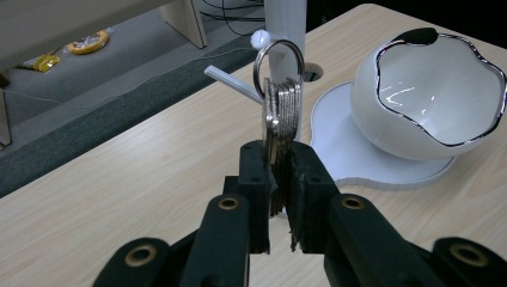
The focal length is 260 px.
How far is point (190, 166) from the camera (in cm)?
32.3
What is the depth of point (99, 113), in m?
1.26
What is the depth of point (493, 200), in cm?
26.0
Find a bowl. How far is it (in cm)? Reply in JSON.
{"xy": [428, 90], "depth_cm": 29.0}
